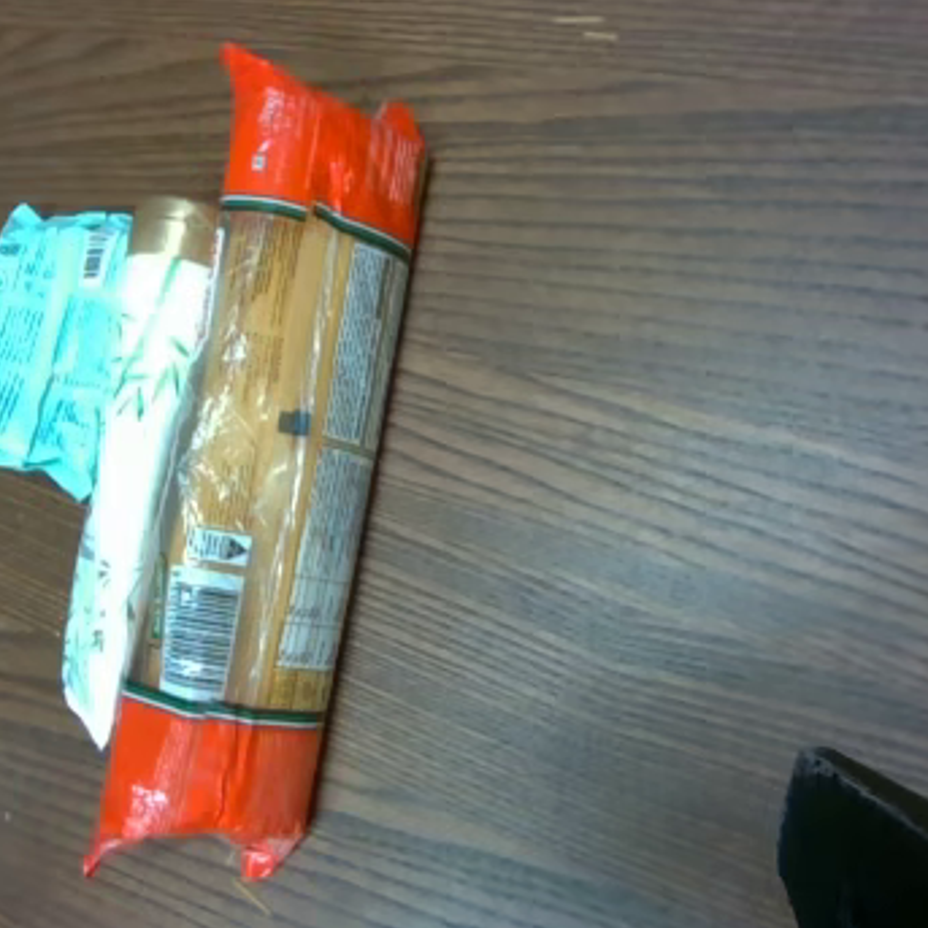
To be level with the barcode located at (204, 618), the gripper must still advance 18.5 cm.
The Euclidean distance from the gripper fingertips to the pasta packet located at (280, 504) is 22.3 cm.
Relative to my fingers, the barcode located at (204, 618) is on my left.
